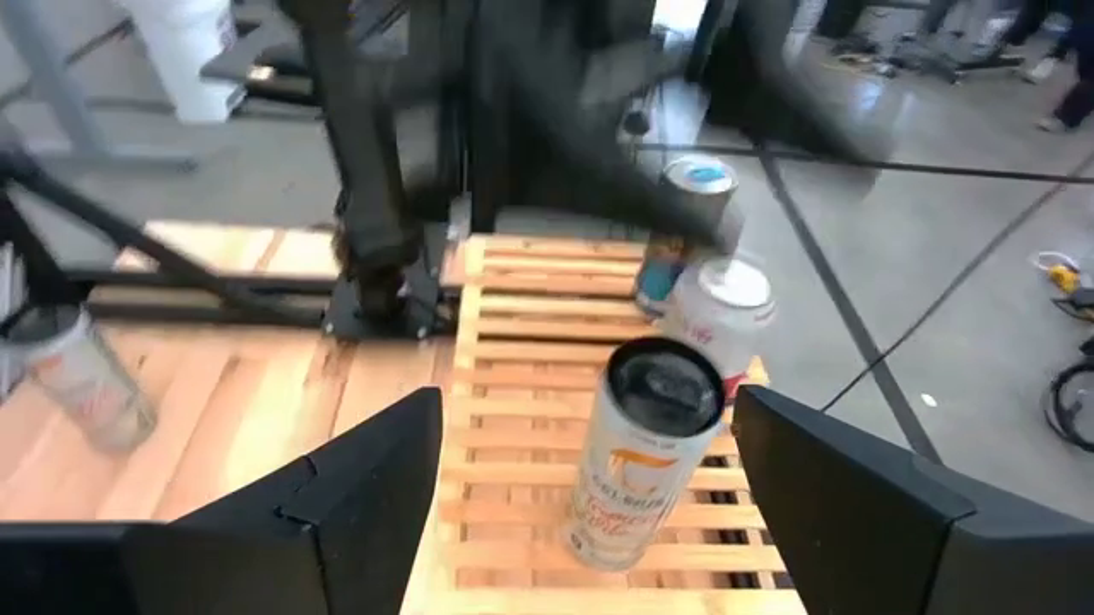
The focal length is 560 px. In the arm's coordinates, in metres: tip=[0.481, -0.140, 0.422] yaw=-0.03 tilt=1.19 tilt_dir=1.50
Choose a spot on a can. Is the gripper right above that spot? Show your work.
Can: pixel (658, 402)
Going straight down, the gripper lands: below the picture
Offset right in the picture ≈ 0.051 m
Offset up in the picture ≈ 0.084 m
Picture right, in the arm's axes = (cos(yaw), sin(yaw)) = (cos(-0.03), sin(-0.03)) = (1.000, -0.030)
Picture up, in the arm's axes = (-sin(yaw), cos(yaw)) = (0.030, 1.000)
Move = offset right · picture right + offset up · picture up = 0.051 · (1.000, -0.030) + 0.084 · (0.030, 1.000) = (0.054, 0.082) m
Goal = tip + move = (0.481, -0.140) + (0.054, 0.082) = (0.535, -0.058) m
Length of the move = √(0.054² + 0.082²) = 0.098 m
Lined up (within 0.02 m)? 0.098 ≥ 0.02, so no
